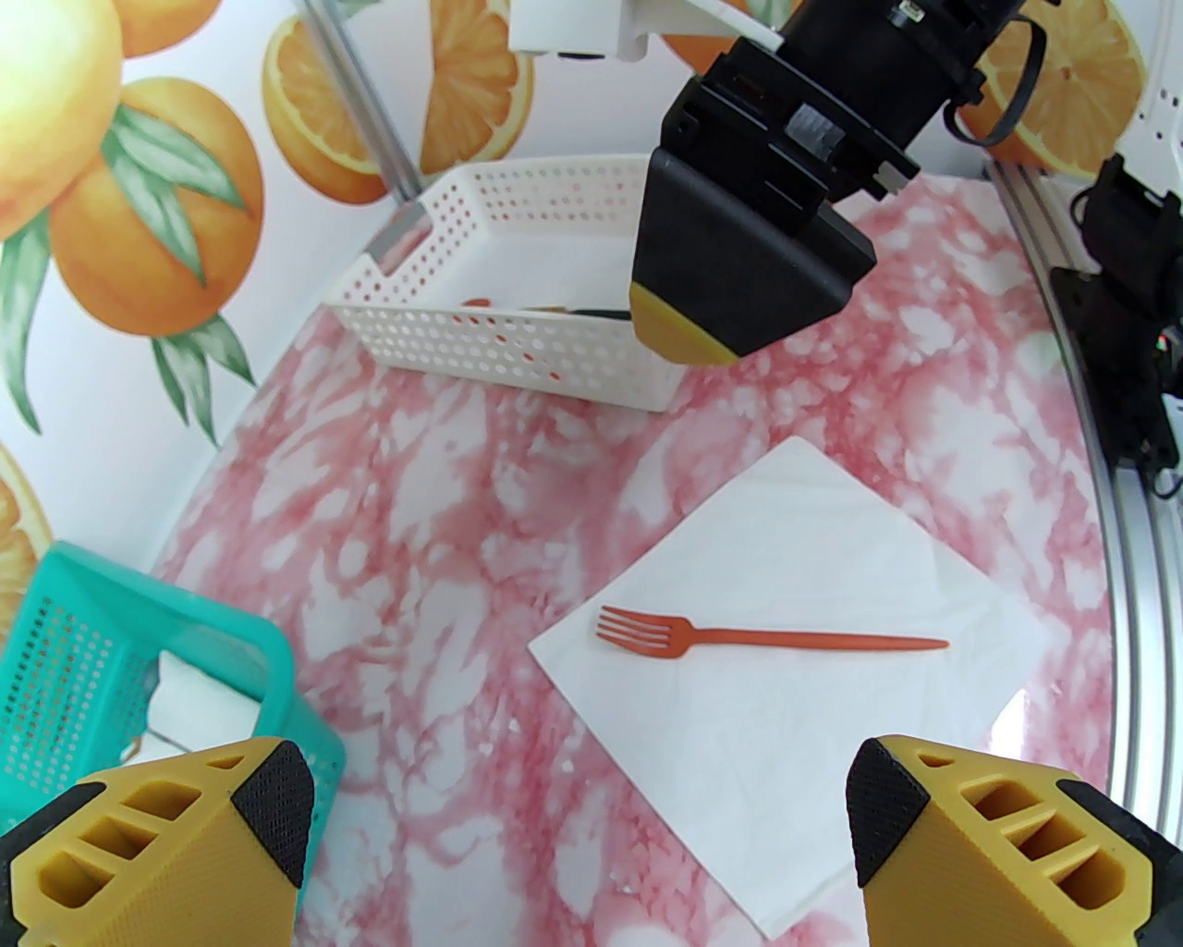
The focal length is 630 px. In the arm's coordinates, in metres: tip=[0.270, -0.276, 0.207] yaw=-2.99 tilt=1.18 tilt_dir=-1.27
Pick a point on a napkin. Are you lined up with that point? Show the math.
Napkin: at (737, 741)
Going straight down, the gripper lands at: (692, 842)
Error right in the picture ≈ 0.025 m
Error up in the picture ≈ 0.047 m
Picture right, in the arm's axes = (cos(yaw), sin(yaw)) = (cos(-2.99), sin(-2.99)) = (-0.989, -0.151)
Picture up, in the arm's axes = (-sin(yaw), cos(yaw)) = (0.151, -0.989)
Move = error right * picture right + error up * picture up = 0.025 * (-0.989, -0.151) + 0.047 * (0.151, -0.989) = (-0.018, -0.050) m
New position = tip + move = (0.270, -0.276) + (-0.018, -0.050) = (0.252, -0.326) m
Length of the move = sqrt((-0.018)^2 + (-0.050)^2) = 0.053 m
Lined up (within 0.02 m)? 0.053 >= 0.02, so no
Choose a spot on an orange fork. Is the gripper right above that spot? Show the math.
Orange fork: at (654, 636)
Going straight down, the gripper lands at: (692, 842)
Error right in the picture ≈ -0.009 m
Error up in the picture ≈ 0.108 m
Picture right, in the arm's axes = (cos(yaw), sin(yaw)) = (cos(-2.99), sin(-2.99)) = (-0.989, -0.151)
Picture up, in the arm's axes = (-sin(yaw), cos(yaw)) = (0.151, -0.989)
Move = error right * picture right + error up * picture up = -0.009 * (-0.989, -0.151) + 0.108 * (0.151, -0.989) = (0.025, -0.105) m
New position = tip + move = (0.270, -0.276) + (0.025, -0.105) = (0.295, -0.381) m
Length of the move = sqrt(0.025^2 + (-0.105)^2) = 0.108 m
Lined up (within 0.02 m)? 0.108 >= 0.02, so no
